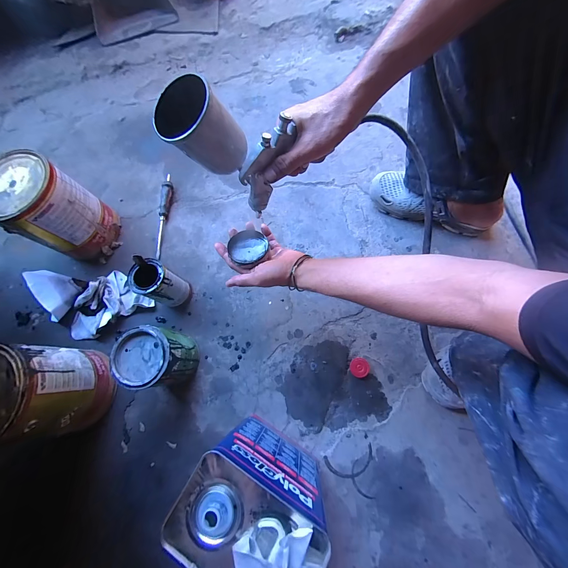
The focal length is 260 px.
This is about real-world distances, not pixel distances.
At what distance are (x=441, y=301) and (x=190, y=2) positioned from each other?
4.566ft

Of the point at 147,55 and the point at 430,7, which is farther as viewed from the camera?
the point at 147,55

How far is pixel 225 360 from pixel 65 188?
492 mm

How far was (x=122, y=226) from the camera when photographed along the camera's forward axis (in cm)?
70.4

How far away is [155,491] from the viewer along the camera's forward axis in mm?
513

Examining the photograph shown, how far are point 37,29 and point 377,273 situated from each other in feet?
5.063

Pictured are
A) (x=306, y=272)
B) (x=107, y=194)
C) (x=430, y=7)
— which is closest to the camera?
(x=430, y=7)

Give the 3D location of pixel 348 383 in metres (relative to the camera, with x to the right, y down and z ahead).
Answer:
(0.132, 0.204, 0.544)

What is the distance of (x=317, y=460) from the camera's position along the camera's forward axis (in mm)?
510

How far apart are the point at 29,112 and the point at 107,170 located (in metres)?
0.464

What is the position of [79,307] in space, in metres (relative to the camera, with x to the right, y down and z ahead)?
(-0.468, 0.054, 0.606)

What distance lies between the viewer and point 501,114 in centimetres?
34.4

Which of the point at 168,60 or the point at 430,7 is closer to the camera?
the point at 430,7

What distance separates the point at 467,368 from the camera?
0.401 metres

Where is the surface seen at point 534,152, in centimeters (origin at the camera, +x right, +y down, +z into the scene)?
(32.0, -16.8, 33.8)

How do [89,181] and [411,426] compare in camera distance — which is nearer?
[411,426]

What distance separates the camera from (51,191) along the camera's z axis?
1.719ft

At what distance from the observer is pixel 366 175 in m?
0.675

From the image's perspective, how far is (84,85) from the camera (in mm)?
898

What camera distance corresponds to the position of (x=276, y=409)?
541 millimetres

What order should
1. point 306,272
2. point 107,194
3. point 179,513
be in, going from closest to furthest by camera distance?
point 179,513, point 306,272, point 107,194

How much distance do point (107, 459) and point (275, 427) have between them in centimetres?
35.5

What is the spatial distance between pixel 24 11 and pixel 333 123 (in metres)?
1.406
